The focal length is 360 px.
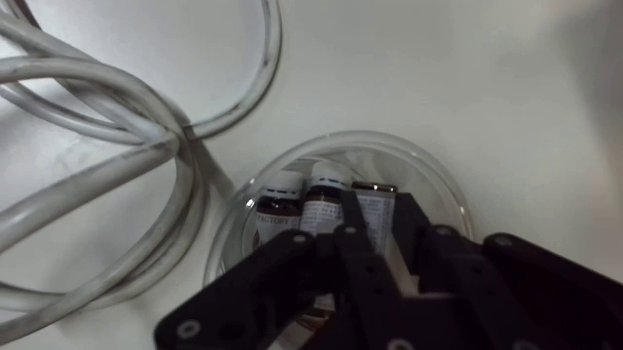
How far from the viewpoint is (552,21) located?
0.864 ft

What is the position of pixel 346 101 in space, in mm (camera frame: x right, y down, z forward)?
(20, -45, 213)

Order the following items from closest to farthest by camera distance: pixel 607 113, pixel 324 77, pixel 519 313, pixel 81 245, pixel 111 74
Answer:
pixel 519 313 < pixel 111 74 < pixel 81 245 < pixel 324 77 < pixel 607 113

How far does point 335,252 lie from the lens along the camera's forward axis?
12.1cm

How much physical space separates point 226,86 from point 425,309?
0.147 meters

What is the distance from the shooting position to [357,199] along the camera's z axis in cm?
15.7

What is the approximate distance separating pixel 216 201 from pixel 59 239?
0.242 ft

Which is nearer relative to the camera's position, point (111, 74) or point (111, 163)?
point (111, 163)

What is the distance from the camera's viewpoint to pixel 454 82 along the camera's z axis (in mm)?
238

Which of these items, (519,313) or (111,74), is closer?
(519,313)

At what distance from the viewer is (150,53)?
0.176 m

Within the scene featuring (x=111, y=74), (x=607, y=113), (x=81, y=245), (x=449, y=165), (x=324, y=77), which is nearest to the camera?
(x=111, y=74)

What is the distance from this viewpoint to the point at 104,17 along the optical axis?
16.9 centimetres

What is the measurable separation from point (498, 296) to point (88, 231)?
0.176 metres

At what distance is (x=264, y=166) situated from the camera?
0.199m

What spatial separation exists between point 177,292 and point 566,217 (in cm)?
28.9

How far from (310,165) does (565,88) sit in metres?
0.218

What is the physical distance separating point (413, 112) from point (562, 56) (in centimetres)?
13.9

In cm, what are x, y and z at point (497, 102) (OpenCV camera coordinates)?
(12.9, -5.2, 25.1)

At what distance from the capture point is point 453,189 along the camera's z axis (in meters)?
0.242

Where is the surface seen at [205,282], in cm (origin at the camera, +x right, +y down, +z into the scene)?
(-5.8, 5.7, 19.1)

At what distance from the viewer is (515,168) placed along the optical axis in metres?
0.261

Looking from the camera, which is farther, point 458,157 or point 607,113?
point 607,113
